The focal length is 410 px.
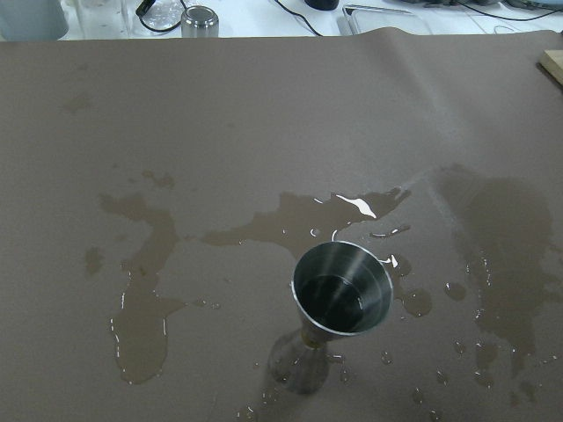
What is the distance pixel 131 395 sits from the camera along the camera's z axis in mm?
225

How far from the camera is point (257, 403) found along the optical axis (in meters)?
0.228

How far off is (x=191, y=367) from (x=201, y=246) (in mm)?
84

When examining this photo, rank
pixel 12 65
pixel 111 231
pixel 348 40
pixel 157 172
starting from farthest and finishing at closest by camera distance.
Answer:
pixel 348 40 > pixel 12 65 > pixel 157 172 > pixel 111 231

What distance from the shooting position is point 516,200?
0.346m

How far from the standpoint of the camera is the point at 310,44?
1.536ft

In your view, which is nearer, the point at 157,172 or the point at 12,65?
the point at 157,172

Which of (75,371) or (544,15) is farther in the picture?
(544,15)

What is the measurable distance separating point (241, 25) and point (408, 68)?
342 mm

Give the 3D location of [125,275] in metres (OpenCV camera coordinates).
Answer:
(-0.103, 0.041, 0.270)

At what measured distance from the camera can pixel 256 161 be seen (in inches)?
13.60

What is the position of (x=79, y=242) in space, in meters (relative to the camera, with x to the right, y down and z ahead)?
(-0.140, 0.020, 0.282)

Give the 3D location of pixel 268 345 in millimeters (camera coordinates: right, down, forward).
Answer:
(-8, 81, 249)

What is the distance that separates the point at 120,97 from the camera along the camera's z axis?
1.250 ft

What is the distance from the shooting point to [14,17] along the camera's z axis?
1.427ft

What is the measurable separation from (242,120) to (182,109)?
0.185 feet

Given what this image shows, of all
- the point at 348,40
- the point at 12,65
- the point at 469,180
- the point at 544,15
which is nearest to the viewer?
the point at 469,180

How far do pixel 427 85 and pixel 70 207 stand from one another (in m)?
0.366

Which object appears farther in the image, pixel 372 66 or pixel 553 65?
pixel 553 65

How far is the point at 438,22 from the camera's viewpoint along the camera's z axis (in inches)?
29.85

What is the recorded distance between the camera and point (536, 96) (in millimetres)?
447

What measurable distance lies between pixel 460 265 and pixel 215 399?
19.4cm

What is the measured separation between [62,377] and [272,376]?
0.118 metres
